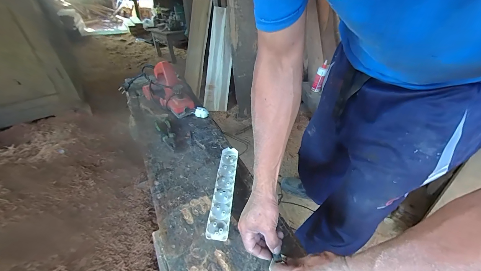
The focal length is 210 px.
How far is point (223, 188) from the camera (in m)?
0.532
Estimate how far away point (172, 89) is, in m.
0.732
